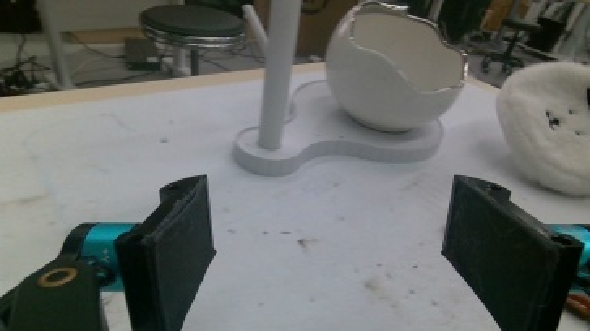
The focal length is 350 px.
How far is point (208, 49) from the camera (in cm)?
99.9
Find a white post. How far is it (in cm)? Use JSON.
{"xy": [277, 96], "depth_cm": 26.8}
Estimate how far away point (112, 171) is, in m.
0.257
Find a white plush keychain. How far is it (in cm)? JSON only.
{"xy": [574, 143], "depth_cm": 34.8}
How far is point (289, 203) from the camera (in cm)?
26.1
